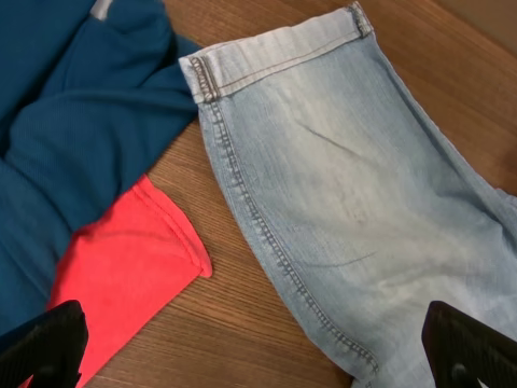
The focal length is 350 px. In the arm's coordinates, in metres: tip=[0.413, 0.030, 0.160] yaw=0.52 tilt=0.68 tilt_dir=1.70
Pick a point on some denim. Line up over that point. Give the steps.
Denim: pixel (380, 230)
Going straight down, the gripper lands at: (188, 278)
Gap right in the image ≈ 0.172 m
Gap up in the image ≈ 0.040 m
Image right, in the arm's axes = (cos(yaw), sin(yaw)) = (cos(0.52), sin(0.52)) = (0.868, 0.497)
Image up, in the arm's axes = (-sin(yaw), cos(yaw)) = (-0.497, 0.868)
Move = gap right * image right + gap up * image up = 0.172 * (0.868, 0.497) + 0.040 * (-0.497, 0.868) = (0.129, 0.120) m
Target = tip + move = (0.413, 0.030) + (0.129, 0.120) = (0.542, 0.150) m
Distance to move = sqrt(0.129^2 + 0.120^2) = 0.176 m
Lined up already (within 0.02 m)? 0.176 >= 0.02, so no
